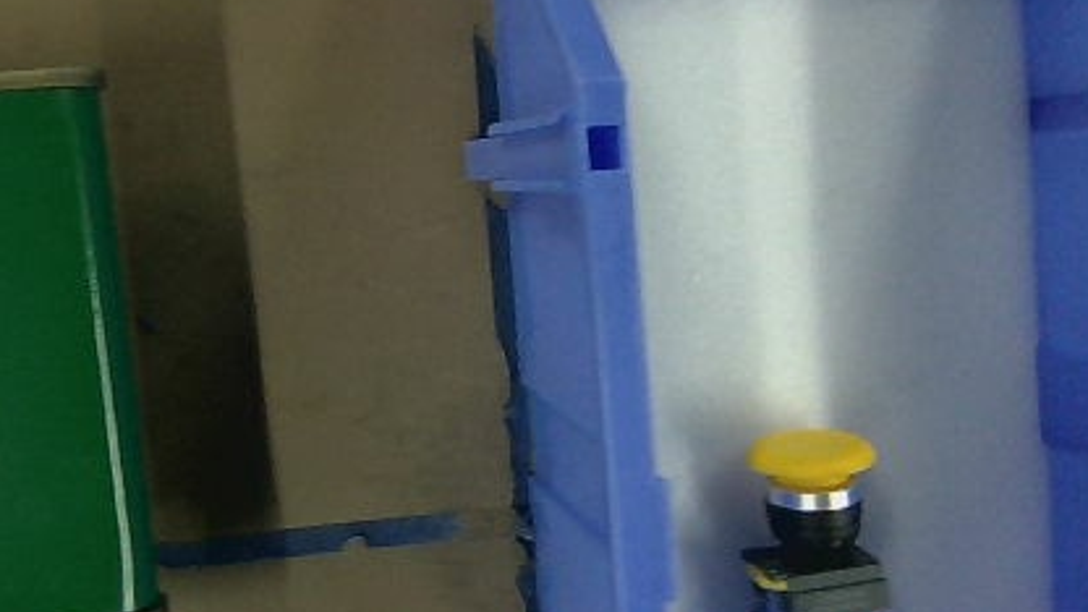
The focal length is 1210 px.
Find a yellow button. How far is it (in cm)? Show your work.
Location: (806, 461)
Edges: (749, 461), (877, 461)
Span in pixels = 877 - 749 = 128 px
Actual span ~ 3.9 cm
Distance from the camera = focal length * actual span / span in pixels = 1210 * 3.9 / 128 = 36.9 cm
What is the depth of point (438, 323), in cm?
41.2
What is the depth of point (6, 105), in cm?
32.6
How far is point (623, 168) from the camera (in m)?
0.287
